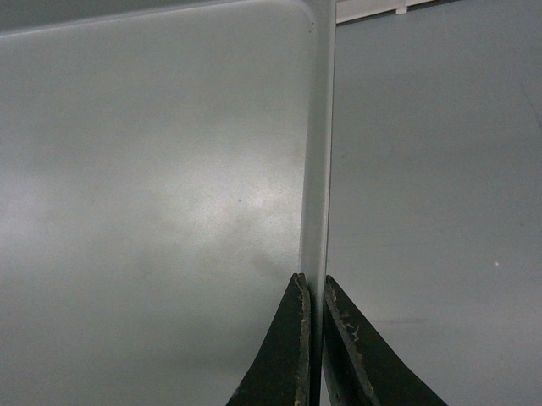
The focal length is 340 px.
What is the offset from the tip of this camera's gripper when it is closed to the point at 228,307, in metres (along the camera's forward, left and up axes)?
(0.007, 0.025, -0.008)

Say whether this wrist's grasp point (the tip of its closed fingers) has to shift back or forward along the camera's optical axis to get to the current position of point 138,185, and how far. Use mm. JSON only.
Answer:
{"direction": "forward", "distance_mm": 26}

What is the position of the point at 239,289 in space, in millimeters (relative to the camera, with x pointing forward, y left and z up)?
(109, 12, -26)

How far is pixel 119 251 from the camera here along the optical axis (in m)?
0.12

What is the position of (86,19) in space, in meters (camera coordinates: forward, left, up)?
(0.164, 0.092, 0.093)

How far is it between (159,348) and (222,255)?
0.04 metres

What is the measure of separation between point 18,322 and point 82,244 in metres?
0.04

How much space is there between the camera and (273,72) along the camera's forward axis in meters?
0.13

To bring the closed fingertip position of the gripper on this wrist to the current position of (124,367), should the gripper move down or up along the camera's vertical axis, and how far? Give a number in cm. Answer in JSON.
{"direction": "down", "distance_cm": 2.9}

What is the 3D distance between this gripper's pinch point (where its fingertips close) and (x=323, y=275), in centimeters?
1.1

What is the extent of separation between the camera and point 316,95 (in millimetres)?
124

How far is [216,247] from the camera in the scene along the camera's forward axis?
114mm

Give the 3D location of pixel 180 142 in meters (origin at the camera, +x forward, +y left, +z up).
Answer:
(0.129, 0.037, 0.026)

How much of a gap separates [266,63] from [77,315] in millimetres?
115

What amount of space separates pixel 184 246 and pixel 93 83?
0.293 ft

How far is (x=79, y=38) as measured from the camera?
0.16 metres

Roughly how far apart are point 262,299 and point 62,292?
0.07 metres

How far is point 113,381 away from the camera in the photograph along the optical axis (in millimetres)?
109

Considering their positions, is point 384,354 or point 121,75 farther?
point 121,75

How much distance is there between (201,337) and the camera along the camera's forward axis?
108 mm

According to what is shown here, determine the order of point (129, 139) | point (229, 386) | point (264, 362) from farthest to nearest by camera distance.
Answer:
point (129, 139) → point (229, 386) → point (264, 362)

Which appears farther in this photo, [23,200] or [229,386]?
[23,200]

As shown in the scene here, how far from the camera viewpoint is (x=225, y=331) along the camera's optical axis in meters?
0.11

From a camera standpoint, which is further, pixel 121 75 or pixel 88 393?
pixel 121 75

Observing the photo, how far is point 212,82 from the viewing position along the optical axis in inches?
5.27

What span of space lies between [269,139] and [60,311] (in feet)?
0.32

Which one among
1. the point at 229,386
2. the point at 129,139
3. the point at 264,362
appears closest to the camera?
the point at 264,362
